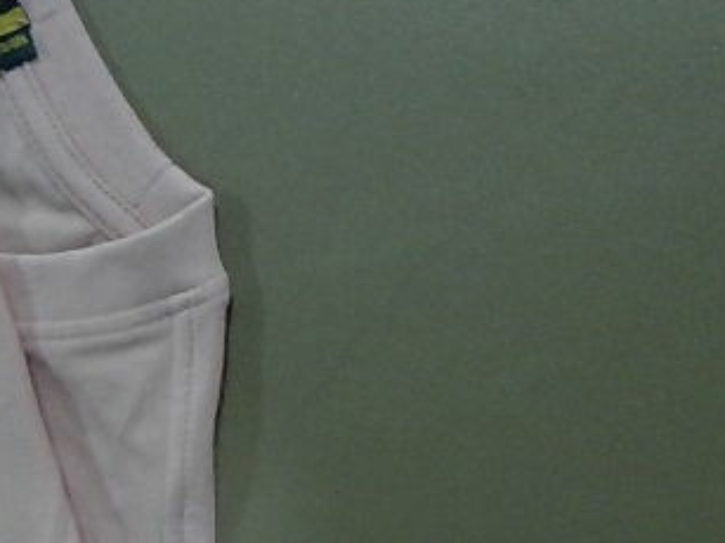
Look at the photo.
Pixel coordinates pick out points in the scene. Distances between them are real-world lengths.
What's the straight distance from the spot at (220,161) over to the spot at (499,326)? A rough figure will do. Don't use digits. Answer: seven centimetres
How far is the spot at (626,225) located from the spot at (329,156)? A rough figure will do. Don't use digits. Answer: seven centimetres
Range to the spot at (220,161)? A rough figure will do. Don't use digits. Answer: twenty-five centimetres
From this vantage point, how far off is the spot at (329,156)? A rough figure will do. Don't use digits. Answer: twenty-five centimetres
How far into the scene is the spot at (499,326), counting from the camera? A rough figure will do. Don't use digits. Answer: twenty-four centimetres
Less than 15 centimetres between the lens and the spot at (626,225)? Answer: nope
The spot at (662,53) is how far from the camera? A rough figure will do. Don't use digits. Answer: twenty-four centimetres
